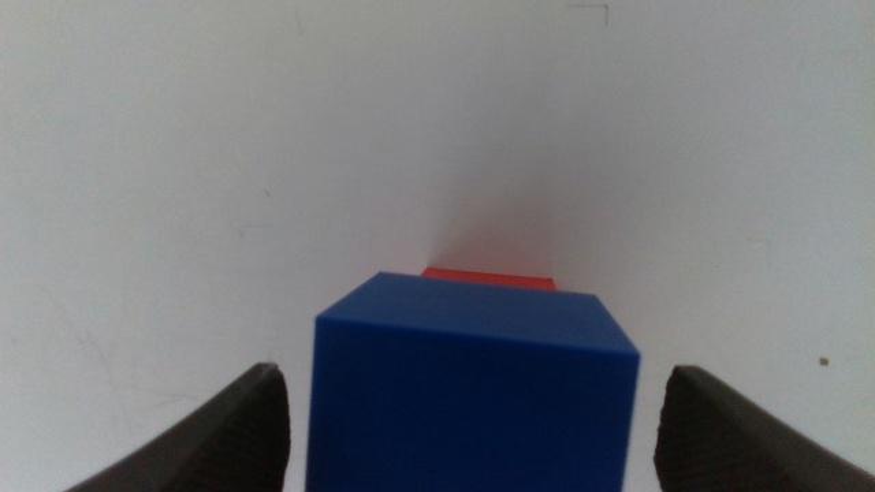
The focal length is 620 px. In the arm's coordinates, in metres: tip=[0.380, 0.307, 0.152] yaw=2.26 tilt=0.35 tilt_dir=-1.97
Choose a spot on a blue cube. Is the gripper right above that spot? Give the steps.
Blue cube: at (470, 390)
Spot straight below the gripper: (482, 382)
Gap right in the picture: about -0.003 m
Gap up in the picture: about -0.002 m
Picture right, in the arm's axes = (cos(yaw), sin(yaw)) = (cos(2.26), sin(2.26)) = (-0.636, 0.772)
Picture up, in the arm's axes = (-sin(yaw), cos(yaw)) = (-0.772, -0.636)
Move = gap right * picture right + gap up * picture up = -0.003 * (-0.636, 0.772) + (-0.002) * (-0.772, -0.636) = (0.003, -0.001) m
New position = tip + move = (0.380, 0.307) + (0.003, -0.001) = (0.383, 0.306) m
Length of the move = sqrt(0.003^2 + (-0.001)^2) = 0.003 m
Lined up (within 0.02 m)? 0.003 < 0.02, so yes
